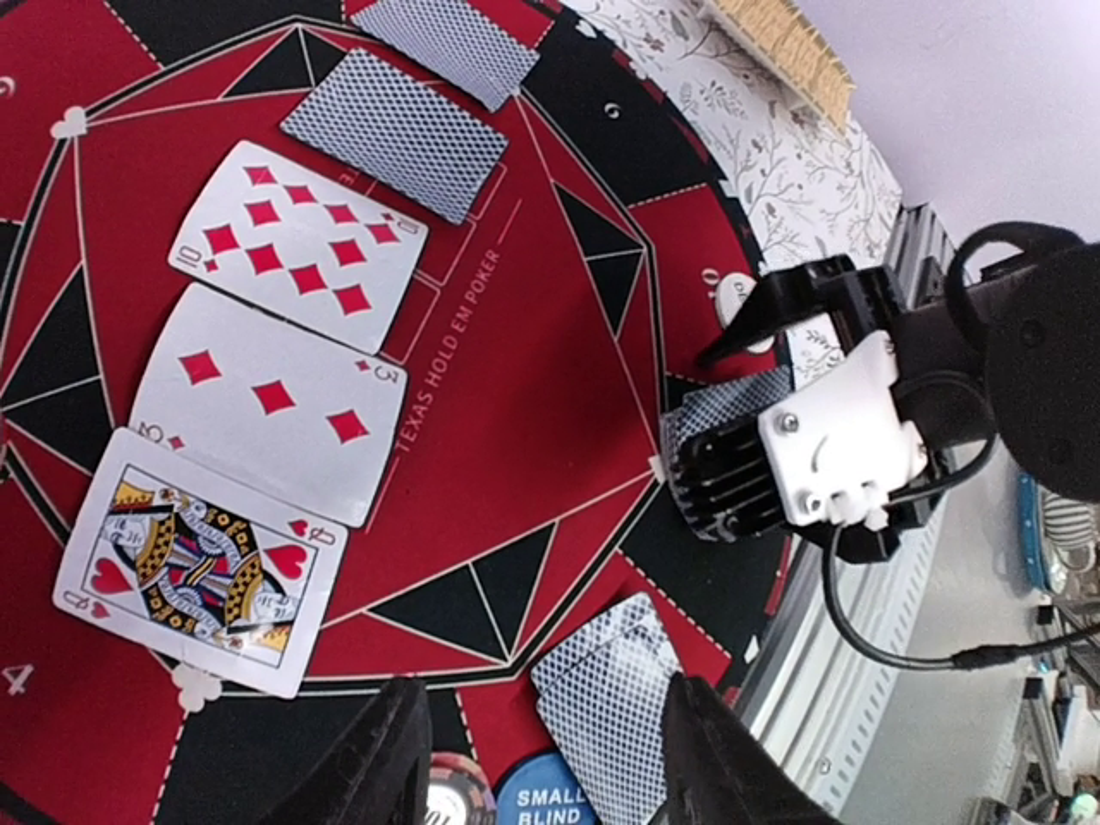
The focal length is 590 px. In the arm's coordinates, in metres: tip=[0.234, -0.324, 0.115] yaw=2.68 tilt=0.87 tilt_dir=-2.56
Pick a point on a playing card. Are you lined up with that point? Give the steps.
Playing card: pixel (184, 562)
Going straight down, the gripper lands at: (386, 632)
Offset right in the picture ≈ -0.067 m
Offset up in the picture ≈ 0.019 m
Picture right, in the arm's axes = (cos(yaw), sin(yaw)) = (cos(2.68), sin(2.68)) = (-0.895, 0.445)
Picture up, in the arm's axes = (-sin(yaw), cos(yaw)) = (-0.445, -0.895)
Move = offset right · picture right + offset up · picture up = -0.067 · (-0.895, 0.445) + 0.019 · (-0.445, -0.895) = (0.052, -0.047) m
Goal = tip + move = (0.234, -0.324) + (0.052, -0.047) = (0.286, -0.371) m
Distance to move = √(0.052² + (-0.047)²) = 0.070 m
Lined up (within 0.02 m)? 0.070 ≥ 0.02, so no
